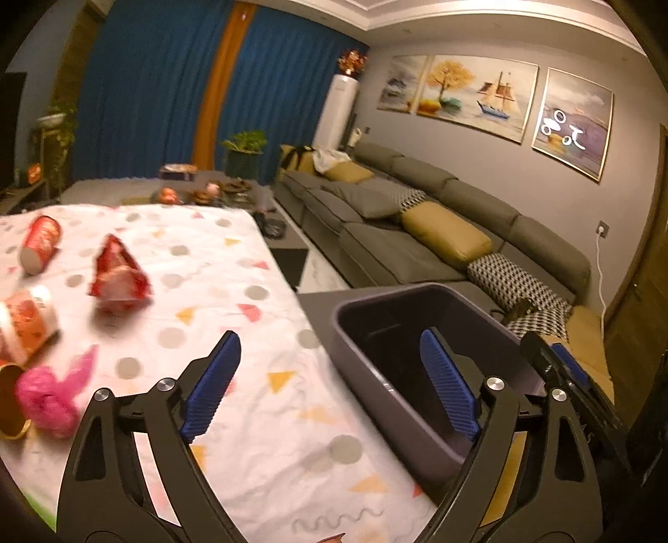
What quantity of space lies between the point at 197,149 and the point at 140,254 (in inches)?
111.89

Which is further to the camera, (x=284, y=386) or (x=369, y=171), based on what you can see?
(x=369, y=171)

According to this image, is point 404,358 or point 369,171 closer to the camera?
point 404,358

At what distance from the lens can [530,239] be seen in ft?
4.018

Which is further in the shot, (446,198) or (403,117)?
(403,117)

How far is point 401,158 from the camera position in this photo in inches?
87.19

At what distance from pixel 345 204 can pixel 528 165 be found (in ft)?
4.746

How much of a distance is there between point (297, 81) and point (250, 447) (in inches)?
136.95

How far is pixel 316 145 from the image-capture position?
3018 mm

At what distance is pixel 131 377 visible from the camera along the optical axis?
6.34 inches

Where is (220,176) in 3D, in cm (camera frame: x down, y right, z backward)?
(-64.0, -79.5, -161.5)

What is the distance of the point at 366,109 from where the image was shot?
281.4 centimetres

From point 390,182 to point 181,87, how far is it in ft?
8.389

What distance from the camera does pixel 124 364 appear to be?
0.550 ft

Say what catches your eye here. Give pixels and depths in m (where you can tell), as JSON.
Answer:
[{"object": "plant", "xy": [245, 147], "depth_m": 1.205}, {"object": "red wrapper", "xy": [118, 278], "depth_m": 0.189}, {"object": "grey trash bin", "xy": [363, 359], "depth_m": 0.209}, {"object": "tablecloth", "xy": [234, 292], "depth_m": 0.316}, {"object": "pink crumpled bag", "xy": [50, 394]}]

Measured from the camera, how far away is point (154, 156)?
7.320 feet

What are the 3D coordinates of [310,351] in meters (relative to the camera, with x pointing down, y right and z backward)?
(0.096, -0.023, -0.272)

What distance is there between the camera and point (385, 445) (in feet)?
0.620
